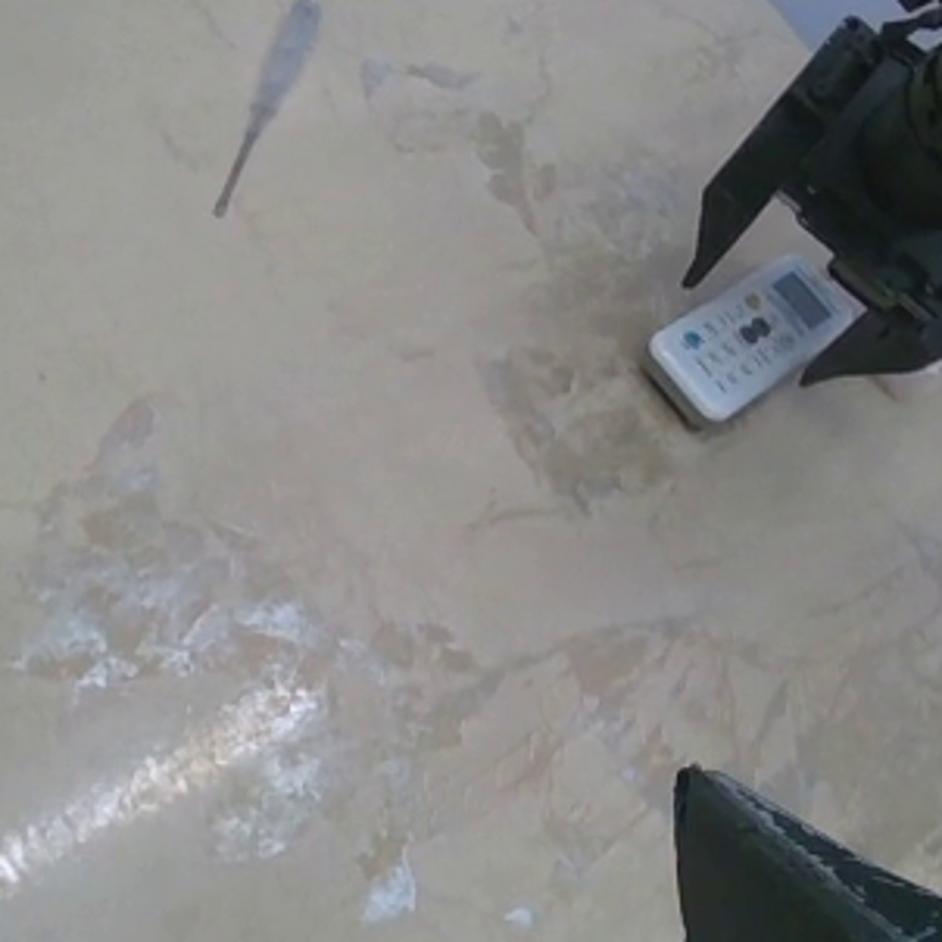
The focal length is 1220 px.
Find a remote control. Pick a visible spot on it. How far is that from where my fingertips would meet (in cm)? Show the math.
Where the fingertips would meet: at (317, 791), depth ≈ 14.8 cm
Remote control: at (743, 344), depth ≈ 55.8 cm
Forward = object depth - fingertip depth = 55.8 - 14.8 = 41.0 cm
Right of the fingertips ≈ 17.3 cm
Down from the fingertips ≈ -13.7 cm
Straight-line distance = √(forward² + right² + down²) = √(41.0² + 17.3² + (-13.7)²) = 46.6 cm
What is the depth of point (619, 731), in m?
0.466
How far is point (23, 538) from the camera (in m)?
0.406
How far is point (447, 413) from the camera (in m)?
0.502
